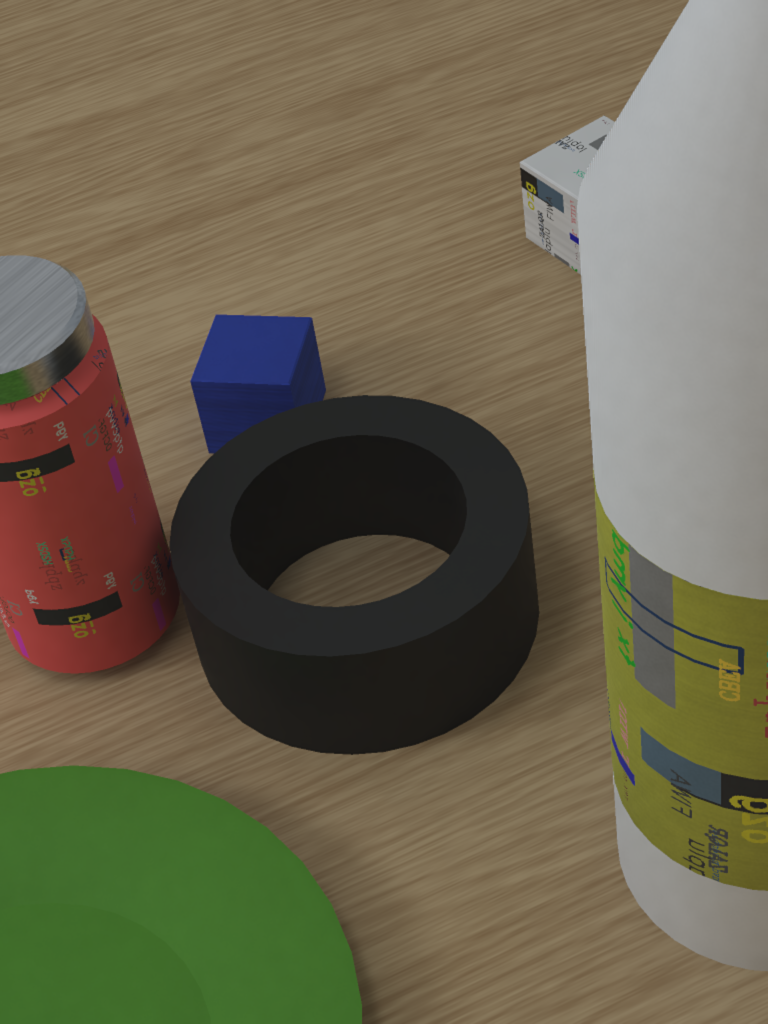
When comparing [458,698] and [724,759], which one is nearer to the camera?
[724,759]

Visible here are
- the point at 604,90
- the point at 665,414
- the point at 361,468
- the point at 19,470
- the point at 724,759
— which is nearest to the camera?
the point at 665,414

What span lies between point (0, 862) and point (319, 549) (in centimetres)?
15.9

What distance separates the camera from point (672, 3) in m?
0.890

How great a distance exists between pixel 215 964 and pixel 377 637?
0.347ft

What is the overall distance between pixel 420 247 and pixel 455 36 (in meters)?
0.157

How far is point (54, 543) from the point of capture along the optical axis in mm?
594

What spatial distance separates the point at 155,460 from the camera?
0.715 metres

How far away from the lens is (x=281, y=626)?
1.917 ft

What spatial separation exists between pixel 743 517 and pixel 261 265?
0.412m

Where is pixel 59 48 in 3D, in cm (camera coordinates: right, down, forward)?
(-15.6, -22.3, 92.9)

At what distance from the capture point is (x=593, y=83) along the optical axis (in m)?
0.852

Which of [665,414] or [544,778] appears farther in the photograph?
[544,778]

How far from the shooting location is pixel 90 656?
63.2 cm

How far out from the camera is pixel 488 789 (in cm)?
59.2

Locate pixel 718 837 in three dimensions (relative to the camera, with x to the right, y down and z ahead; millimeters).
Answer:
(86, 84, 498)

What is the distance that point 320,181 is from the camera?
0.826 m
